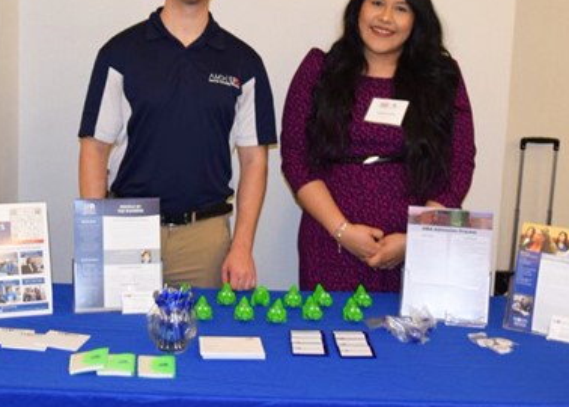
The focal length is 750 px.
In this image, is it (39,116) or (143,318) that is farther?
(39,116)

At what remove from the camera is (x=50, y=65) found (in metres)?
2.91

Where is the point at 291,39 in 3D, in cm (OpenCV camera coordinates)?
(3, -64, 297)

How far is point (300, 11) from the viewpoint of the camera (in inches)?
116

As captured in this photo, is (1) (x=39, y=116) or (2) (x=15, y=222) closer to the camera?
(2) (x=15, y=222)

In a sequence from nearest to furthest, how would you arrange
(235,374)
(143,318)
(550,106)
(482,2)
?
(235,374) → (143,318) → (482,2) → (550,106)

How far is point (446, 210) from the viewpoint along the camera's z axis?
1815mm

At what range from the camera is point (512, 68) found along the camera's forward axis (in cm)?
365

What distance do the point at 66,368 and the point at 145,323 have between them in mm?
290

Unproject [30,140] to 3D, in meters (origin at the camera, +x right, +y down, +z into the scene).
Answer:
(-0.98, -0.24, 2.94)

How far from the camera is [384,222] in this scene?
91.4 inches

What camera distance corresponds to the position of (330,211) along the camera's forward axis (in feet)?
7.42

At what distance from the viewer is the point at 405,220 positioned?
2.33 meters

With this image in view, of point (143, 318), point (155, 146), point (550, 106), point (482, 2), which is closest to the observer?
point (143, 318)

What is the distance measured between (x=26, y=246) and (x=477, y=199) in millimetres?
1914

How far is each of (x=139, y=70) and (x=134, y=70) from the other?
1 centimetres

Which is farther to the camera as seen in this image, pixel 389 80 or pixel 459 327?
pixel 389 80

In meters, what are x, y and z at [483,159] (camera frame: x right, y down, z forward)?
(0.80, -0.18, 3.03)

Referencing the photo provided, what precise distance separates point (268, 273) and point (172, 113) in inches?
43.1

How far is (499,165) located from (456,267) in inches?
52.3

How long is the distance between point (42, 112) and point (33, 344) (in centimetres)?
154

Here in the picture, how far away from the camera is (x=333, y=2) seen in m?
2.95

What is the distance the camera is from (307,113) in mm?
2350
